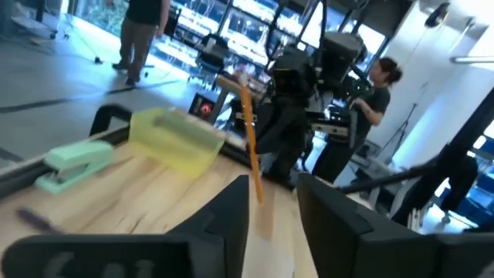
<question>Determine if the mint-green stapler is positioned left of the end effector.</question>
<answer>Yes.</answer>
<question>From the fingertips, how far forward (along the gripper axis) is the mint-green stapler?</question>
<answer>8.9 inches.</answer>
